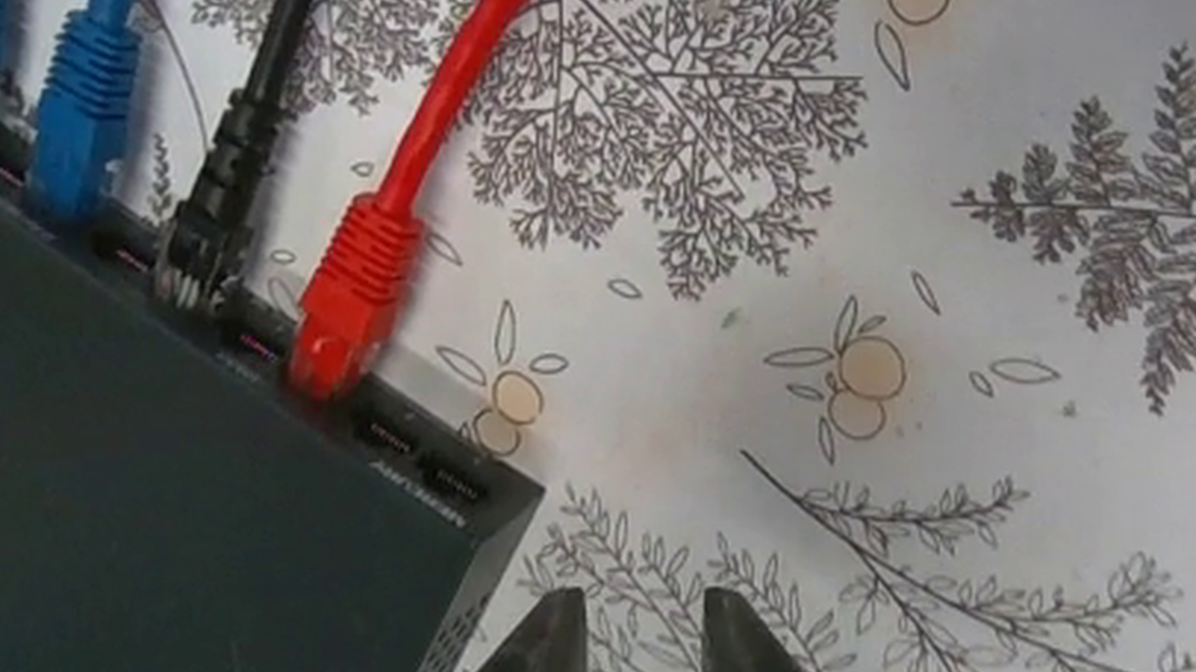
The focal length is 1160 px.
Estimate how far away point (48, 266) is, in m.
0.193
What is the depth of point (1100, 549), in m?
0.170
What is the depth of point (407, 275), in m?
0.197
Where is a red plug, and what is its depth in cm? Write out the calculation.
Position in the image: (352, 299)
Opposite edges: (311, 280), (393, 321)
Size in pixels = sqrt((393 - 311)^2 + (321 - 280)^2) = 92 px
True size: about 1.4 cm
Distance = focal length * true size / size in pixels = 1160 * 1.4 / 92 = 17.7 cm
